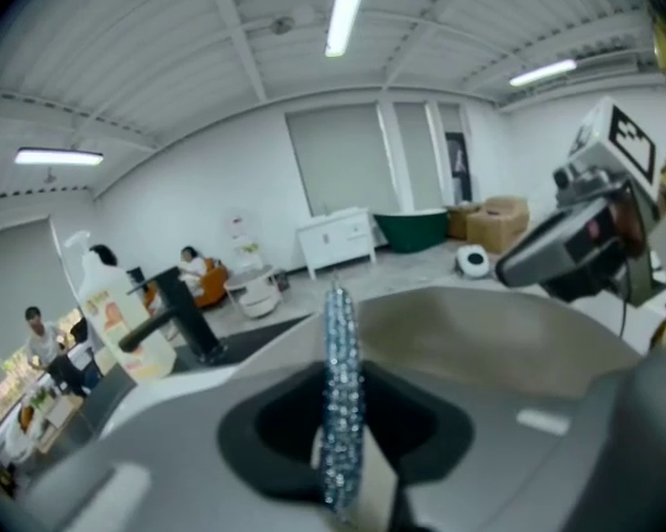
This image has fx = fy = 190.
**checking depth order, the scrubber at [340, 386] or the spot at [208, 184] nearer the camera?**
The scrubber at [340, 386]

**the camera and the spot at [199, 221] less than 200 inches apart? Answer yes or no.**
Yes

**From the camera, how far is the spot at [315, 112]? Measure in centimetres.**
Roughly 251.4 centimetres

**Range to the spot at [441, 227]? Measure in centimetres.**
Roughly 268.4 centimetres

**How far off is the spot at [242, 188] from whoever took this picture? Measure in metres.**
Roughly 2.629 metres

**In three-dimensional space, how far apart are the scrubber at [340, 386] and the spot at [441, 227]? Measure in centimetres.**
Roughly 319.8 centimetres

